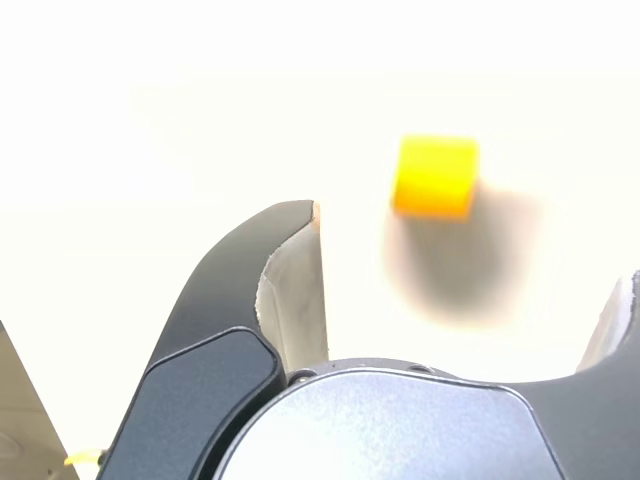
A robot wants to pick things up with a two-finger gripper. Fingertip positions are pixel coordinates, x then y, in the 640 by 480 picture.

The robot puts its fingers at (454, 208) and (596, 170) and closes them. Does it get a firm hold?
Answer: No

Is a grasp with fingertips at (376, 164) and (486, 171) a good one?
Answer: Yes

